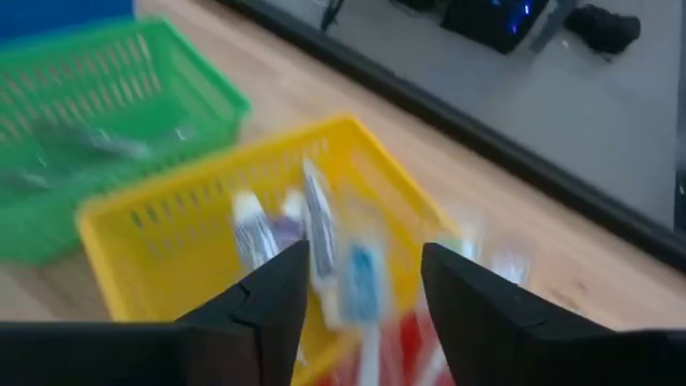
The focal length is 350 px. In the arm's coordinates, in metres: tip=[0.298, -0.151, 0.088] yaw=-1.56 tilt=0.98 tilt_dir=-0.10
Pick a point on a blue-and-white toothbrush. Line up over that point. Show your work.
Blue-and-white toothbrush: pixel (360, 281)
Spot straight below the gripper: (355, 287)
Error right in the image: about 0.002 m
Error up in the image: about 0.002 m
Image right, in the arm's axes = (cos(yaw), sin(yaw)) = (cos(-1.56), sin(-1.56)) = (0.011, -1.000)
Image up, in the arm's axes = (-sin(yaw), cos(yaw)) = (1.000, 0.011)
Move = error right * image right + error up * image up = 0.002 * (0.011, -1.000) + 0.002 * (1.000, 0.011) = (0.002, -0.002) m
Goal = tip + move = (0.298, -0.151) + (0.002, -0.002) = (0.300, -0.153) m
Distance to move = sqrt(0.002^2 + (-0.002)^2) = 0.003 m
Already lined up (within 0.02 m)? 0.003 < 0.02, so yes
